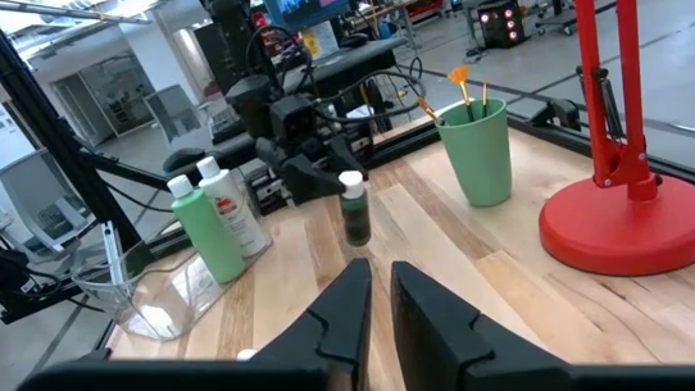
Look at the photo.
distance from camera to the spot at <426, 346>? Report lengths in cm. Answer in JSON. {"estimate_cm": 7.3}
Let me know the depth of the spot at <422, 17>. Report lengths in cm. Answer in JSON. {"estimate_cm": 567.7}
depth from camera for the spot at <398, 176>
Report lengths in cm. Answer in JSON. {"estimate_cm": 73.4}
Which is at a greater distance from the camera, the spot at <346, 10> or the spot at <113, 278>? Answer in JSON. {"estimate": "spot at <346, 10>"}
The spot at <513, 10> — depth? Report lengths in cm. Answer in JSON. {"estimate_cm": 441.7}
